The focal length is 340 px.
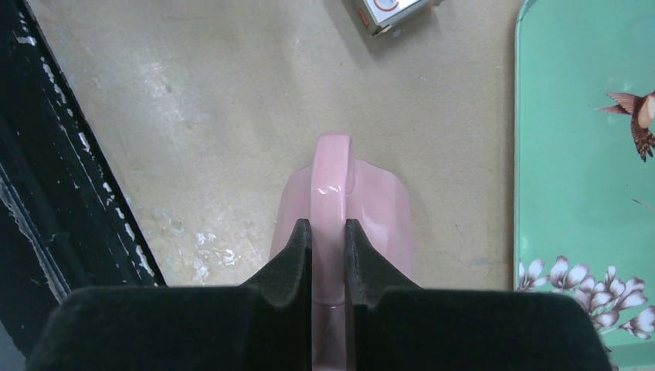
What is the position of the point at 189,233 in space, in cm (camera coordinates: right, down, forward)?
(-10.8, 3.2, 25.1)

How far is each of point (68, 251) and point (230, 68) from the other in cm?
17.9

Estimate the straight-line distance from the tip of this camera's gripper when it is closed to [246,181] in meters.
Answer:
0.120

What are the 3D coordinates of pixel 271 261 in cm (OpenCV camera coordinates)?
(-1.8, 2.0, 9.5)

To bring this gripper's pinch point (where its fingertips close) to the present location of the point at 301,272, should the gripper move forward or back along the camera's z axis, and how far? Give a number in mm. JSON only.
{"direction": "back", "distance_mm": 62}

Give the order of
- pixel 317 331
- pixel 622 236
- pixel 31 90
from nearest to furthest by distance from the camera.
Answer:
pixel 317 331, pixel 31 90, pixel 622 236

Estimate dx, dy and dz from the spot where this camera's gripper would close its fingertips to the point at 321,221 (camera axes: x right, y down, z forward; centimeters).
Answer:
(-0.3, -0.3, -1.8)

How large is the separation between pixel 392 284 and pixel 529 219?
0.229 meters

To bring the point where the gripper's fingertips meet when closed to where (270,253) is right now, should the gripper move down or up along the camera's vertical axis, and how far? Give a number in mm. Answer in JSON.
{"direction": "down", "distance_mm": 28}

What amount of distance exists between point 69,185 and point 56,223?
0.096 ft

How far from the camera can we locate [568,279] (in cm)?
27.0

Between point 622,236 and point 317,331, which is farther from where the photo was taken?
point 622,236

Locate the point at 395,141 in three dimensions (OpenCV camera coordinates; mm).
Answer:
(47, -37, 252)

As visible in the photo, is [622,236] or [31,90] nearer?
[31,90]

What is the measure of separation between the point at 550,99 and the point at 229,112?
0.789ft

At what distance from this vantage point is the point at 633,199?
26.5 cm

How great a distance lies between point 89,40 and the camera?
0.757 feet

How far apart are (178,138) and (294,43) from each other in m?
0.109

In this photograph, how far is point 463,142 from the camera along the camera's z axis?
0.255 metres

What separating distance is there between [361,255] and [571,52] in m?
0.257

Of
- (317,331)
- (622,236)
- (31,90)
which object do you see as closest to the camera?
(317,331)

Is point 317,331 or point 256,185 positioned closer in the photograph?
point 317,331

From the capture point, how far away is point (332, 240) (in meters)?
0.131

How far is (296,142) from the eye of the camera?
248 millimetres

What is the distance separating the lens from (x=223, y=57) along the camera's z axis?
23.8cm

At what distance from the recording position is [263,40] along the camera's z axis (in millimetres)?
238

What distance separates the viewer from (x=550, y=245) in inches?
10.47
